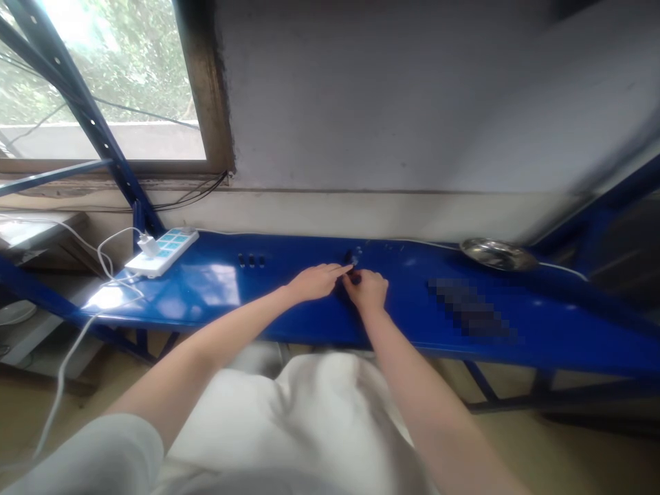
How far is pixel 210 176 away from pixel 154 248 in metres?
0.299

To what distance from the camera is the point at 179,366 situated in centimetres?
18.2

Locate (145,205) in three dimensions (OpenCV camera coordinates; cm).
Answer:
(-52.9, -16.6, 50.7)

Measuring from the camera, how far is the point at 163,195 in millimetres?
525

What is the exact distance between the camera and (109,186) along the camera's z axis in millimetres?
482

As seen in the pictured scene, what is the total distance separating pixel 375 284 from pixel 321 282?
11.8 cm

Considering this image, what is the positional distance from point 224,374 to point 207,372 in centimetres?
19.5

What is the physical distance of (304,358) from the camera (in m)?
0.369

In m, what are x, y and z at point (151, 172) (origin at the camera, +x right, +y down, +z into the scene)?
(-0.485, -0.282, 0.488)

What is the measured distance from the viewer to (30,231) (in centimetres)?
38.3

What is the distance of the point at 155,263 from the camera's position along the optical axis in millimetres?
433

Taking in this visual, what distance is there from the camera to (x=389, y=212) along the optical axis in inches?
27.85

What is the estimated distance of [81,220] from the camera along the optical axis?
52.3 centimetres

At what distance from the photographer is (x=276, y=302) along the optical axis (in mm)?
341

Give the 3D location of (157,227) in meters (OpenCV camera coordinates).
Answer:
(-0.550, -0.087, 0.573)
